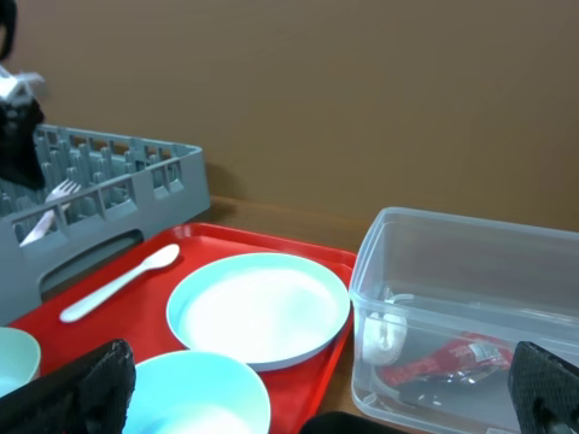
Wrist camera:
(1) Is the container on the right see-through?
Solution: Yes, it is.
(2) Is the separation between pixel <545, 332> and the camera under 200 millimeters? Reply YES or NO.
Solution: NO
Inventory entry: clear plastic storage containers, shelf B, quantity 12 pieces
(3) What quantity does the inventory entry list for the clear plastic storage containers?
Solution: 12 pieces
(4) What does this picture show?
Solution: A table with a red tray holding pale dishes and a white spoon, next to a grey dish rack with a fork in it and a clear plastic container with a few items inside.
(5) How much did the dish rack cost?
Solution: The photo can't tell us that.
(6) What distance is the plate @ <261, 310> from the camera at in mm? No need to be exact.
Solution: 416
